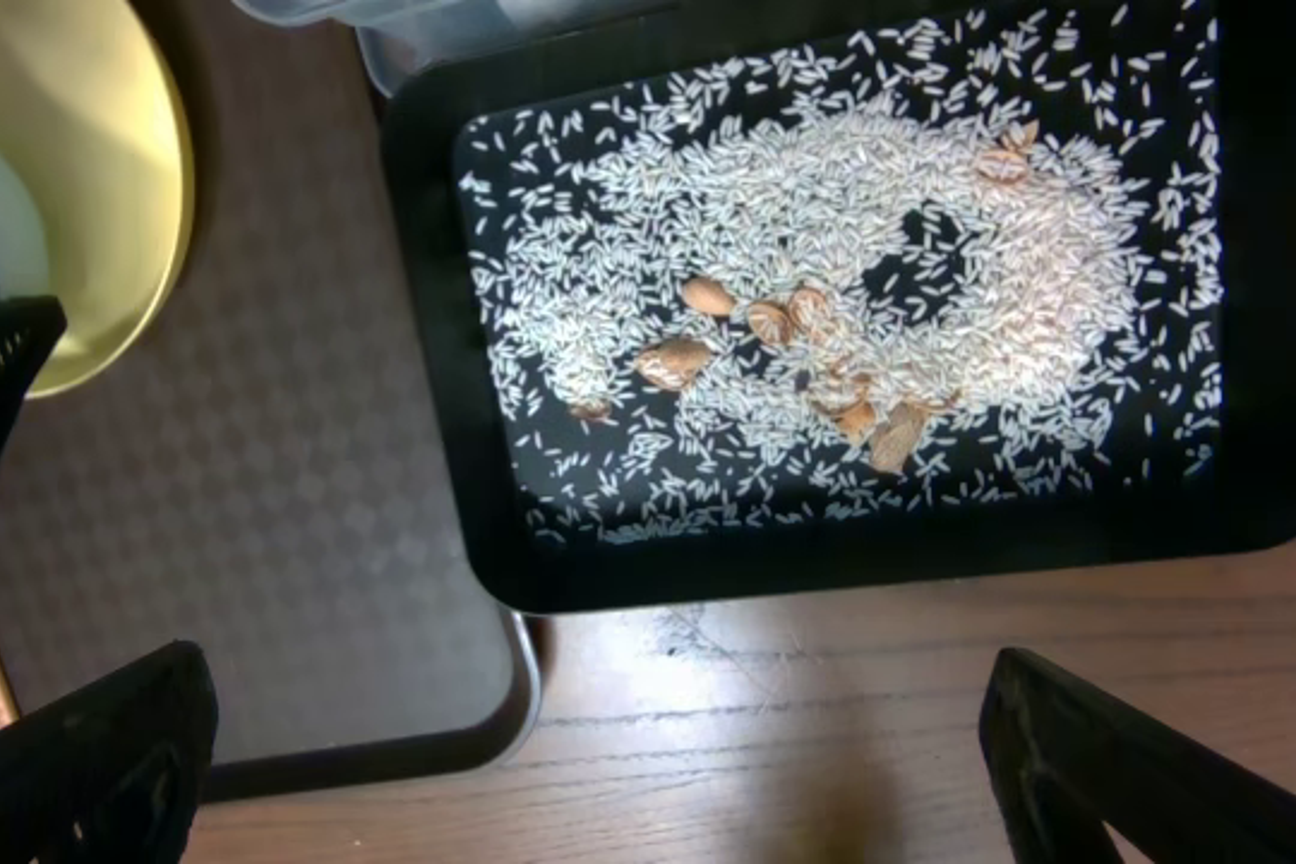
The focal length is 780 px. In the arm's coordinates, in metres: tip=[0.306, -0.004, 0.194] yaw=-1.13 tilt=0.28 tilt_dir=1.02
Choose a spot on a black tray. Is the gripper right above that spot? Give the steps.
Black tray: at (1270, 490)
Spot straight below the gripper: (673, 416)
Error right in the picture ≈ 0.195 m
Error up in the picture ≈ -0.015 m
Picture right, in the arm's axes = (cos(yaw), sin(yaw)) = (cos(-1.13), sin(-1.13)) = (0.427, -0.904)
Picture up, in the arm's axes = (-sin(yaw), cos(yaw)) = (0.904, 0.427)
Move = error right · picture right + error up · picture up = 0.195 · (0.427, -0.904) + (-0.015) · (0.904, 0.427) = (0.070, -0.183) m
New position = tip + move = (0.306, -0.004) + (0.070, -0.183) = (0.376, -0.187) m
Distance to move = √(0.070² + (-0.183)²) = 0.196 m
Lined up (within 0.02 m)? 0.196 ≥ 0.02, so no
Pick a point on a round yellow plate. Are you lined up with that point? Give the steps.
Round yellow plate: at (44, 70)
Spot straight below the gripper: (673, 416)
Error right in the picture ≈ -0.249 m
Error up in the picture ≈ 0.129 m
Picture right, in the arm's axes = (cos(yaw), sin(yaw)) = (cos(-1.13), sin(-1.13)) = (0.427, -0.904)
Picture up, in the arm's axes = (-sin(yaw), cos(yaw)) = (0.904, 0.427)
Move = error right · picture right + error up · picture up = -0.249 · (0.427, -0.904) + 0.129 · (0.904, 0.427) = (0.010, 0.280) m
New position = tip + move = (0.306, -0.004) + (0.010, 0.280) = (0.316, 0.276) m
Distance to move = √(0.010² + 0.280²) = 0.280 m
Lined up (within 0.02 m)? 0.280 ≥ 0.02, so no
